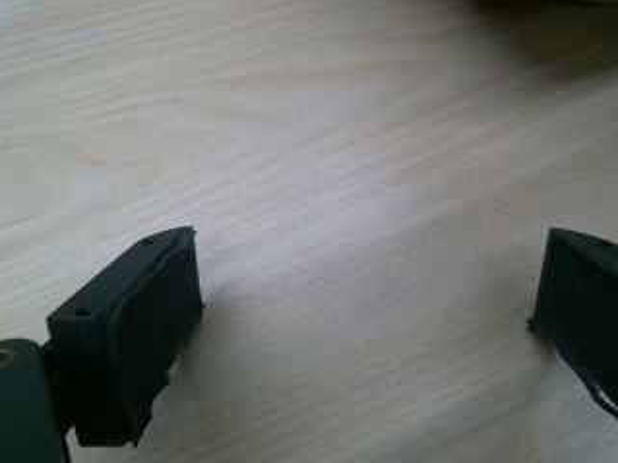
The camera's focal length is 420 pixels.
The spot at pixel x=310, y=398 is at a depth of 0.096 meters.
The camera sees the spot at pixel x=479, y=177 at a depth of 0.120 meters.
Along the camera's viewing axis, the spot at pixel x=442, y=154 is 0.124 meters out.
